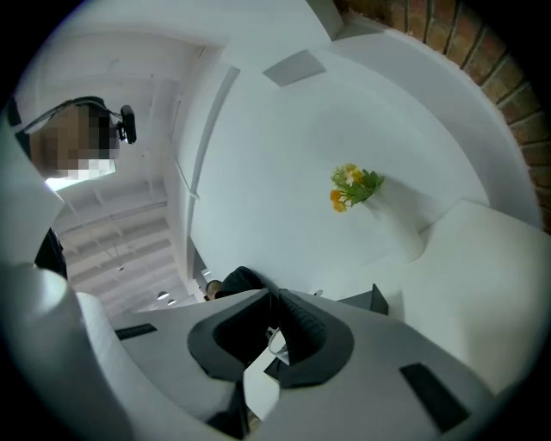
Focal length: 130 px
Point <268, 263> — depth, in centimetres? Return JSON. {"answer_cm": 84.2}
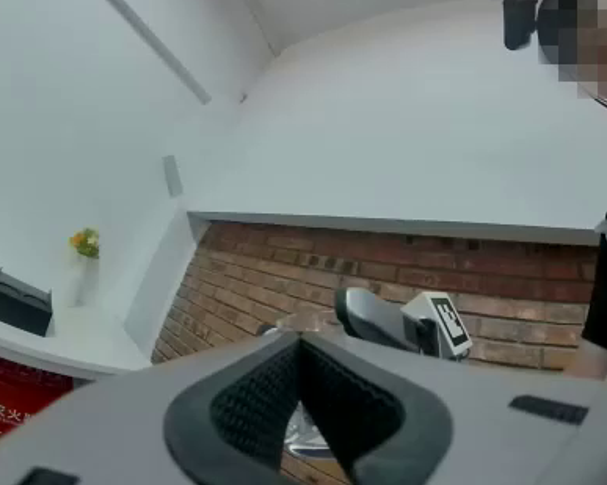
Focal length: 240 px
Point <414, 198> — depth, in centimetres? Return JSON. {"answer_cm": 59.7}
